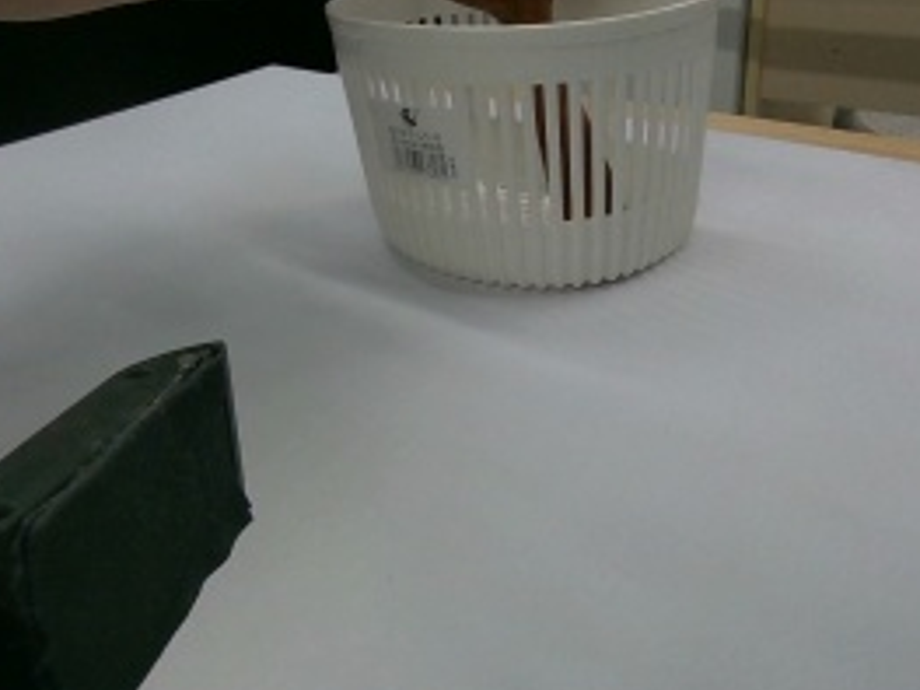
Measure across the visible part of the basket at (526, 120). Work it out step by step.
Actual size ~ 13.9 cm
Edges: (365, 168), (709, 71)
Size in pixels = sqrt((709 - 365)**2 + (168 - 71)**2) = 357 px
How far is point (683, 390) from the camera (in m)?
0.243
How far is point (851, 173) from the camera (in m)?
0.384
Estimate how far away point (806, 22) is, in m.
1.371
